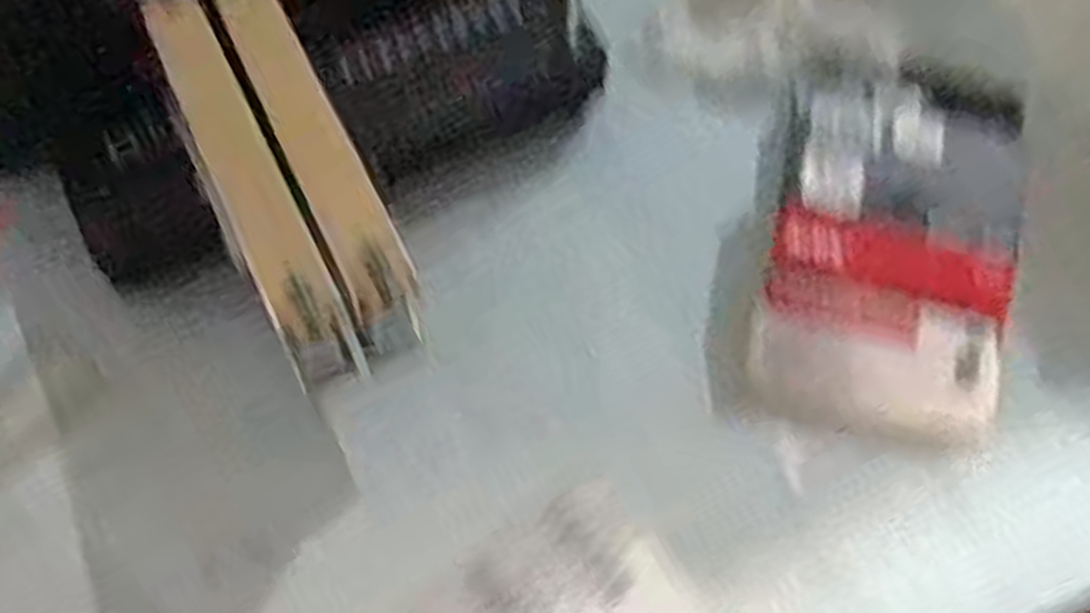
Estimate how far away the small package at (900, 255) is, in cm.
49.2
